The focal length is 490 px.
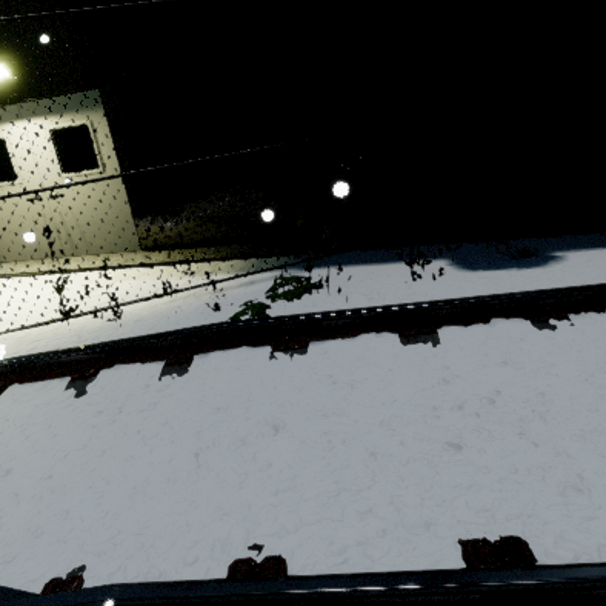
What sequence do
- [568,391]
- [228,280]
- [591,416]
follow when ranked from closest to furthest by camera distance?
[591,416] → [568,391] → [228,280]

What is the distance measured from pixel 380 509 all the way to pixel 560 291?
2136mm

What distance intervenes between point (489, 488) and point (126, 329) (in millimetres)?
3300

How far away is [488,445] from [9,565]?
220 cm

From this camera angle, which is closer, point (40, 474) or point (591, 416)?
point (591, 416)

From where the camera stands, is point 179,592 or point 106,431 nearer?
point 179,592

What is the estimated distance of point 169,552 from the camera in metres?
2.20

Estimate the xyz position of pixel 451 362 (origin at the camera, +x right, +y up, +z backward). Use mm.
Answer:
(938, -350, -3167)

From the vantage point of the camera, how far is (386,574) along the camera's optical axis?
176 cm

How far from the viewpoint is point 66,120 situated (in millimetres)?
7098

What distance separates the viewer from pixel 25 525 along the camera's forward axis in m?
2.49

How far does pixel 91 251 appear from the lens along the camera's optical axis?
799 centimetres

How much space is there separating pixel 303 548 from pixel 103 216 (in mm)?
6791

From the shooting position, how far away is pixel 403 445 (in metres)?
2.58

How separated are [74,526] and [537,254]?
4.77m

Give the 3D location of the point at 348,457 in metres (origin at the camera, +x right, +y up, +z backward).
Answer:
(0.23, -0.74, -2.54)

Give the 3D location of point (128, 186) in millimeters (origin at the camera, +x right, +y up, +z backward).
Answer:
(-2609, 1776, -7227)

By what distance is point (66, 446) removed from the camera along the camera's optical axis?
3052 millimetres

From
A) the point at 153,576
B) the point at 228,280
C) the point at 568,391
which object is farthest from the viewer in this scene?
the point at 228,280

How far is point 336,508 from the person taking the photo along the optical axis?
2262 millimetres

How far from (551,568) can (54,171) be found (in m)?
8.02

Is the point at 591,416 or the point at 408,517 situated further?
the point at 591,416

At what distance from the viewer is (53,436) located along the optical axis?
3.17m
